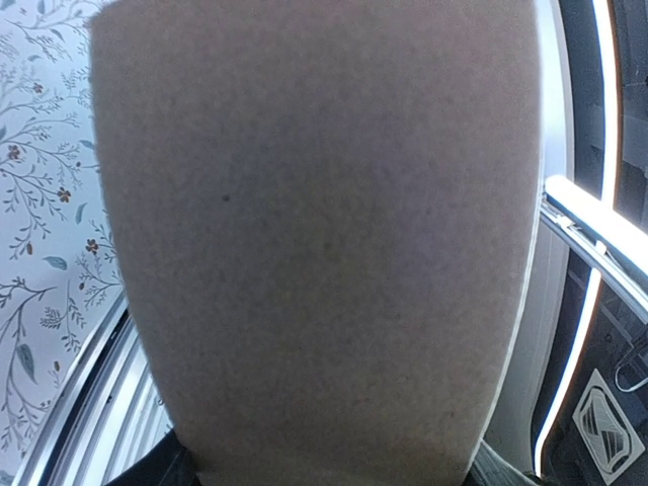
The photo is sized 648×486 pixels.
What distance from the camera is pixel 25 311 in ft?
0.68

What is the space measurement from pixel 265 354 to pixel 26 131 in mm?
357

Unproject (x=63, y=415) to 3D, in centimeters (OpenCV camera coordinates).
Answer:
(-22.9, 15.8, 22.0)

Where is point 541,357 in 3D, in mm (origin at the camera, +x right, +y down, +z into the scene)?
(2410, 1311, 3100)

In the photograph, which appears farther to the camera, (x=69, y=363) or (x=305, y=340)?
(x=69, y=363)

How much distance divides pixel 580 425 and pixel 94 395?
4031 mm

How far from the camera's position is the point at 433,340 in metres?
0.05

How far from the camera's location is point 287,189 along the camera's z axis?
0.04 m

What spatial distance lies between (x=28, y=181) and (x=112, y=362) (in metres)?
0.20

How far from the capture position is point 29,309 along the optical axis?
213mm

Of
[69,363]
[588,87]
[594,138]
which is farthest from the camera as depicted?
[594,138]

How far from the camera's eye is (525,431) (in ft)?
10.37

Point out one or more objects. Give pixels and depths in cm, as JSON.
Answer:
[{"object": "cardboard", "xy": [324, 243], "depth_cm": 4.6}]

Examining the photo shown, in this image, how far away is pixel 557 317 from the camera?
113.41 inches

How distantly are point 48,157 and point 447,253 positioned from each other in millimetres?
377

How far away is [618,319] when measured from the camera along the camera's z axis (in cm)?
215.9

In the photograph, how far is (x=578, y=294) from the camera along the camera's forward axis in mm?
2541

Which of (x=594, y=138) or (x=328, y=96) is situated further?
(x=594, y=138)
